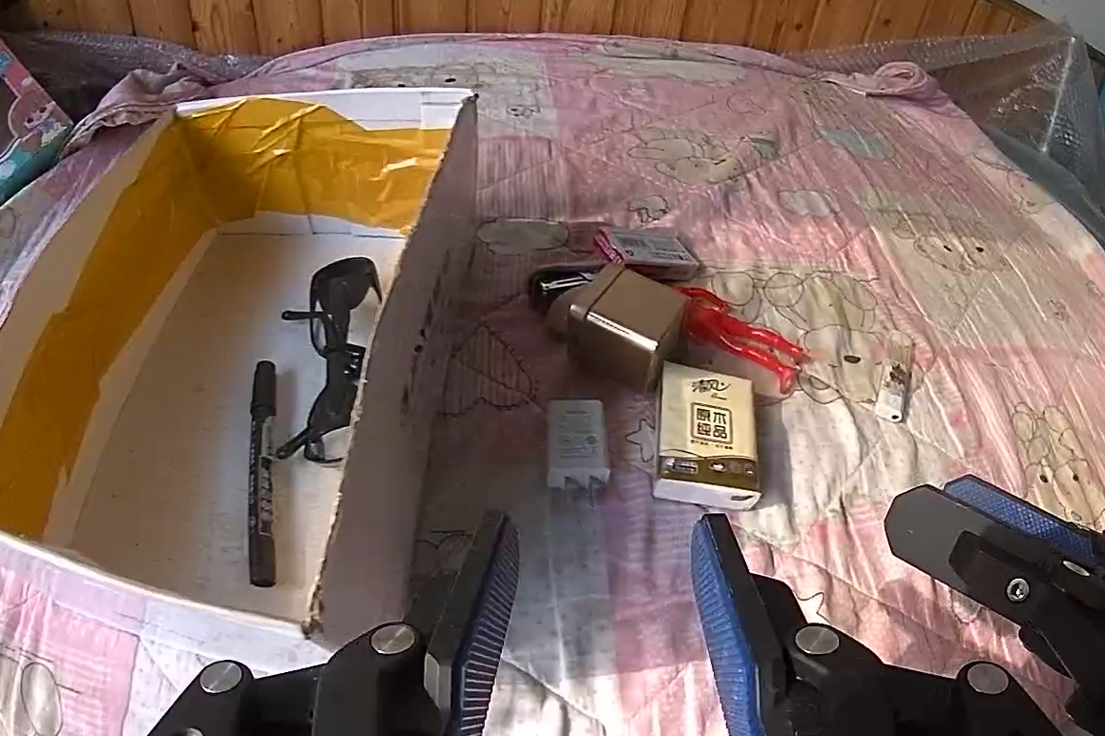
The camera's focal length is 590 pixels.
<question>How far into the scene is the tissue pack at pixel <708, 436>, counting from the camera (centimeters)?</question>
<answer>~29.8 cm</answer>
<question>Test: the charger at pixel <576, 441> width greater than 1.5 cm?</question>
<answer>yes</answer>
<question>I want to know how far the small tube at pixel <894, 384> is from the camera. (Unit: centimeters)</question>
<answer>~36.4 cm</answer>
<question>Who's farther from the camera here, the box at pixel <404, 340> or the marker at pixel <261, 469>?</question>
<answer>the marker</answer>
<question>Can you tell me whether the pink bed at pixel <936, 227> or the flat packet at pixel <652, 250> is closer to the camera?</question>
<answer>the flat packet</answer>
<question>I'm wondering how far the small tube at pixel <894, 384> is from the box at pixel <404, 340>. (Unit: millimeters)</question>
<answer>~311 mm</answer>
